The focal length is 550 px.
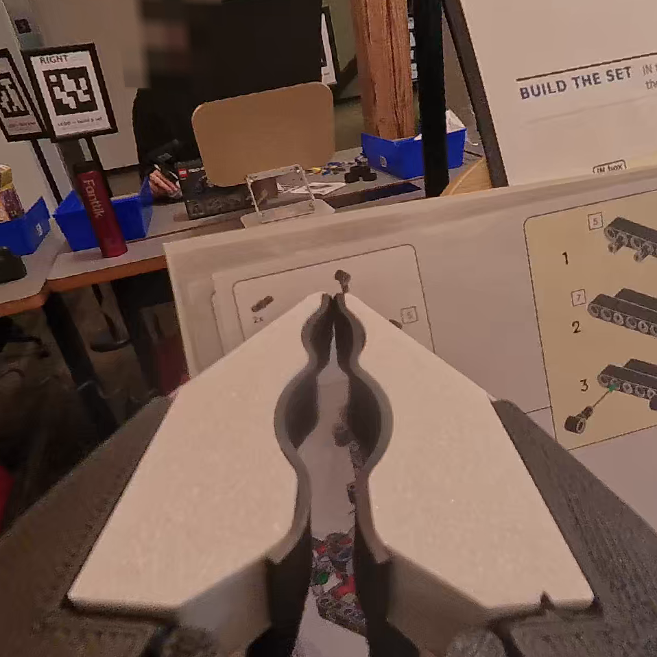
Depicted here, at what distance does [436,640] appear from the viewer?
0.225 ft

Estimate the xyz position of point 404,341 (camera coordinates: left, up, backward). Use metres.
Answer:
(-0.016, -0.003, -0.112)

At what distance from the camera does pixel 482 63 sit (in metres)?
0.173

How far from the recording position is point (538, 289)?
0.556 feet

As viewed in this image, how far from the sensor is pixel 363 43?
2.296 m

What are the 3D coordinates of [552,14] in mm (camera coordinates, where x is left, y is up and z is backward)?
(-72, 100, -180)

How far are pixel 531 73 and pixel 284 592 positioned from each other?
171 mm

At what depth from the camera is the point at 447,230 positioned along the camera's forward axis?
0.165 m

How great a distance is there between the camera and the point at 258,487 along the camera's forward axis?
78 millimetres

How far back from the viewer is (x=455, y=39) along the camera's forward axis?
0.172 metres

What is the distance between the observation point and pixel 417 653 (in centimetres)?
17.2

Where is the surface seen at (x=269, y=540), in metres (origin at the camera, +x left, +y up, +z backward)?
(0.007, -0.028, -0.070)

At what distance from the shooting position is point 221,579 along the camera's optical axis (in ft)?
0.216
